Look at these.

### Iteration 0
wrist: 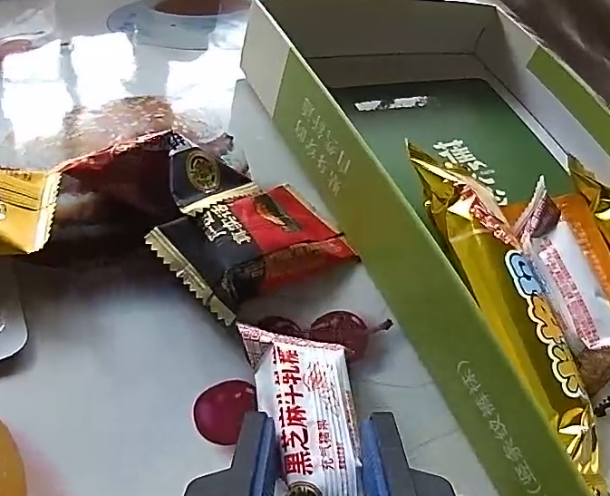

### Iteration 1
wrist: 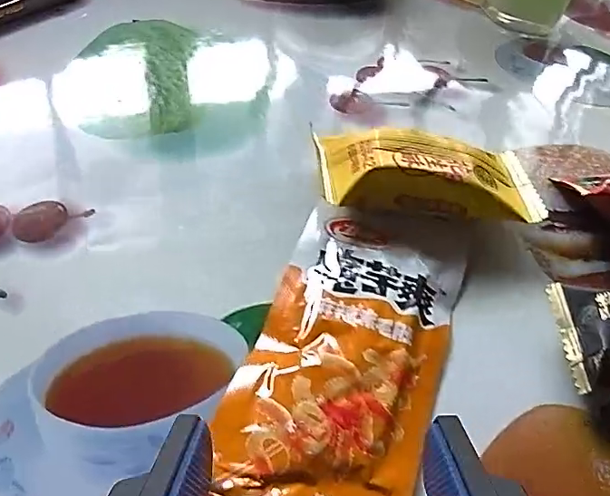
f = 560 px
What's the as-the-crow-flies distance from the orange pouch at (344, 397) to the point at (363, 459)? ~0.7 inches
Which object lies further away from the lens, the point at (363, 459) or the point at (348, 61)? The point at (348, 61), it's more distant.
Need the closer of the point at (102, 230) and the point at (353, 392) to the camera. The point at (353, 392), I think.
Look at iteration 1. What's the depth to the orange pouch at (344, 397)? Estimated at 5.5 inches.
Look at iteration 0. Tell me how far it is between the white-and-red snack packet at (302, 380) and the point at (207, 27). 7.8 inches or so.
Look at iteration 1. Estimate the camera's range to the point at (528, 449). Roughly 5.6 inches.
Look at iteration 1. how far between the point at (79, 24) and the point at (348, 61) Roughly 5.3 inches.
